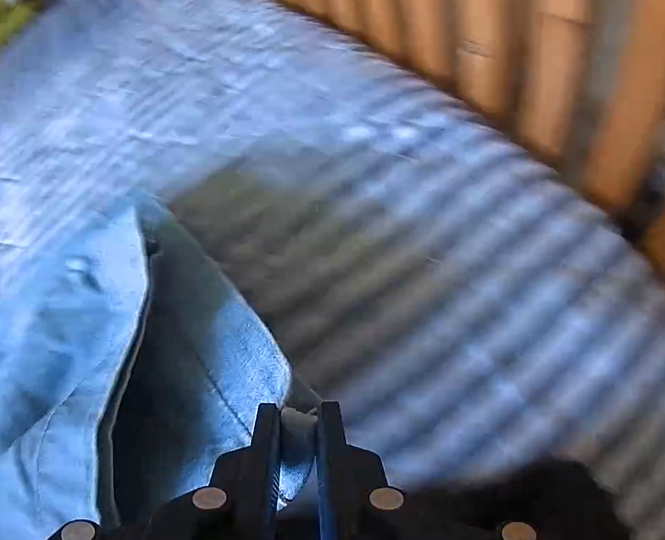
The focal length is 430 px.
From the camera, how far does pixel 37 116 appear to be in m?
0.454

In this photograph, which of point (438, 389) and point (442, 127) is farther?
point (442, 127)

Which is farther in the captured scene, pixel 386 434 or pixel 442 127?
pixel 442 127

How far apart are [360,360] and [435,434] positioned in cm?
5.0

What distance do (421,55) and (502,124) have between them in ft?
0.285

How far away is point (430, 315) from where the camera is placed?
199 millimetres

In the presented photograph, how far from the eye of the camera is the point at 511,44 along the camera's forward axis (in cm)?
22.9

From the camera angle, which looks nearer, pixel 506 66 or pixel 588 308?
pixel 588 308

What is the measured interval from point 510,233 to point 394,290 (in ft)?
0.225

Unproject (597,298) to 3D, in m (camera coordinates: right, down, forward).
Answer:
(0.130, 0.011, 0.182)

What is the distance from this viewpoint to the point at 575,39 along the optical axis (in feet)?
0.591

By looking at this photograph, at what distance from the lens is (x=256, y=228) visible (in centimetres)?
24.9

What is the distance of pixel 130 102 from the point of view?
1.260 ft

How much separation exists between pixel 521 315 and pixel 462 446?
2.58 inches

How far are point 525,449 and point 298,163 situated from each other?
20.8cm

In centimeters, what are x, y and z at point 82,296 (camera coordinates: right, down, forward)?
(-14.4, 1.3, 21.9)

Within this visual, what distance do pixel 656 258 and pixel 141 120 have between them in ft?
1.381

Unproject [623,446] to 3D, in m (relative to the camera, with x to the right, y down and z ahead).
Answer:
(0.132, 0.075, 0.149)

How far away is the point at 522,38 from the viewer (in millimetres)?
223

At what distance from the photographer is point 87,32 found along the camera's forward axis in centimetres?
55.5

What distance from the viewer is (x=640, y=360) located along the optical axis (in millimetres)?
164
